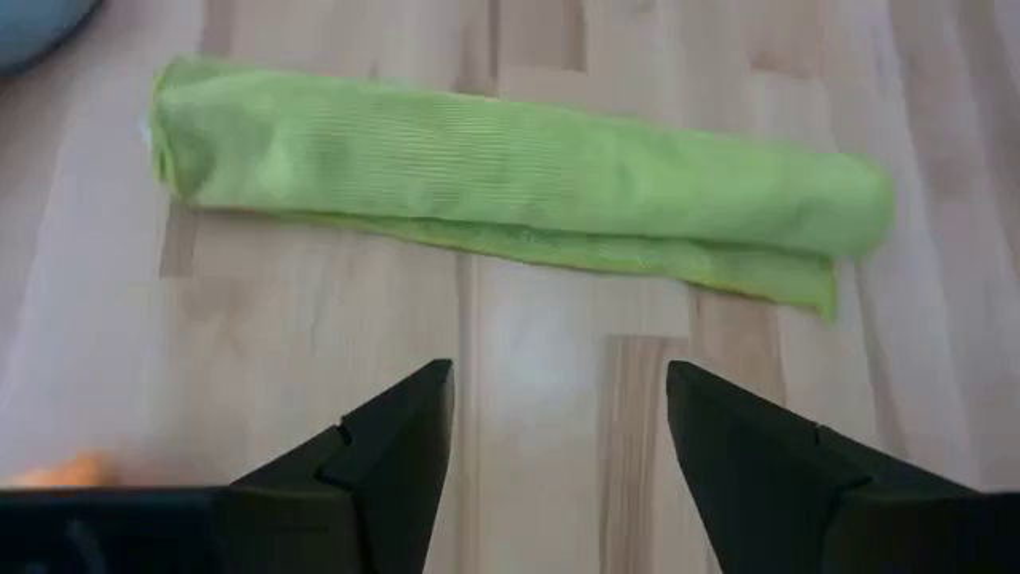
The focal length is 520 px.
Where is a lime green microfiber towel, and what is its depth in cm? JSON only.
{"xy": [526, 176], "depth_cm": 20.1}
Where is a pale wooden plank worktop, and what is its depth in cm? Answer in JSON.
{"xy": [542, 399], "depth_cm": 20.7}
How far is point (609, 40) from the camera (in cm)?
25.0
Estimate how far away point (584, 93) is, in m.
0.241
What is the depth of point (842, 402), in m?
0.225
